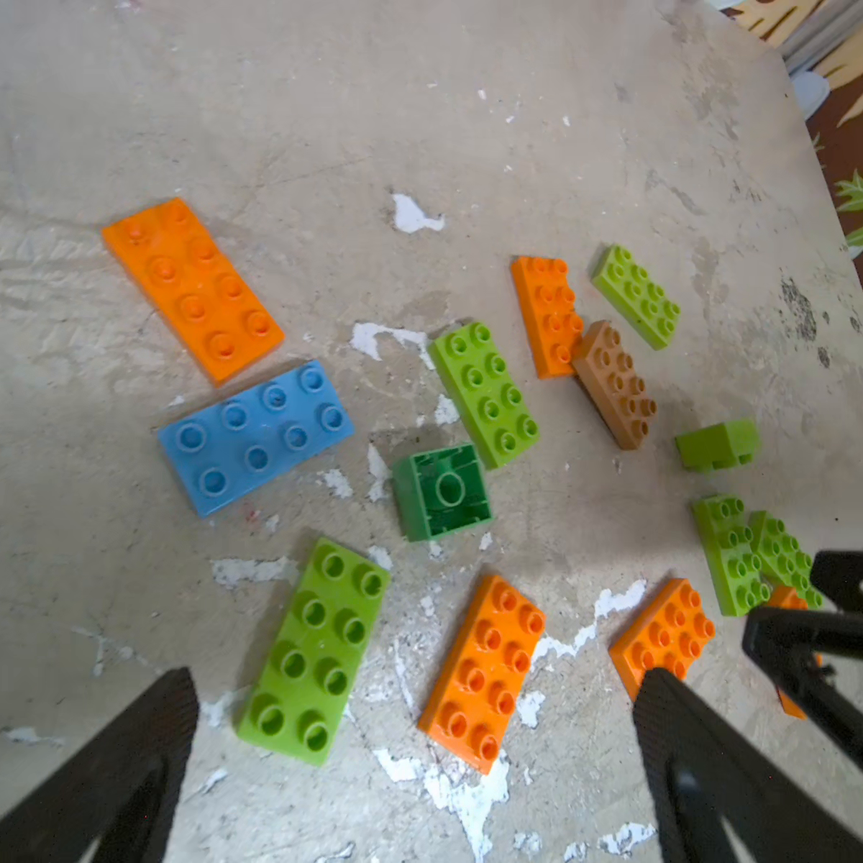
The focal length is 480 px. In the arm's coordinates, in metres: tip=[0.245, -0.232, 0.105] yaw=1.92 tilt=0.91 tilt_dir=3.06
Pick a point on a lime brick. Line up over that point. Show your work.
Lime brick: pixel (313, 649)
Where the gripper would land: (307, 657)
Gap right in the picture ~ 0.002 m
Gap up in the picture ~ 0.002 m
Picture right, in the arm's axes = (cos(yaw), sin(yaw)) = (cos(1.92), sin(1.92)) = (-0.342, 0.940)
Picture up, in the arm's axes = (-sin(yaw), cos(yaw)) = (-0.940, -0.342)
Move = gap right * picture right + gap up * picture up = 0.002 * (-0.342, 0.940) + 0.002 * (-0.940, -0.342) = (-0.003, 0.001) m
New position = tip + move = (0.245, -0.232) + (-0.003, 0.001) = (0.242, -0.231) m
Length of the move = sqrt((-0.003)**2 + 0.001**2) = 0.003 m
Already lined up (within 0.02 m)? 0.003 < 0.02, so yes
